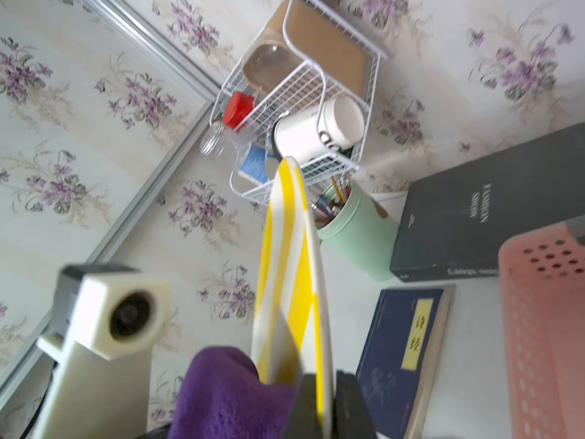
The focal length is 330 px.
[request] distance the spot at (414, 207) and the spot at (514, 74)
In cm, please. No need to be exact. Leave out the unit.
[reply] 23
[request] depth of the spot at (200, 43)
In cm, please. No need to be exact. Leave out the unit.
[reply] 67
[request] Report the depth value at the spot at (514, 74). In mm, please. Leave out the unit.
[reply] 409
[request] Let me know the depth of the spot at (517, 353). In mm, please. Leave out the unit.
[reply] 278
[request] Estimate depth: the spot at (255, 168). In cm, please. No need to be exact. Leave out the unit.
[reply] 56
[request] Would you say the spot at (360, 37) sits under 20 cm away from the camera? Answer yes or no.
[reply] no
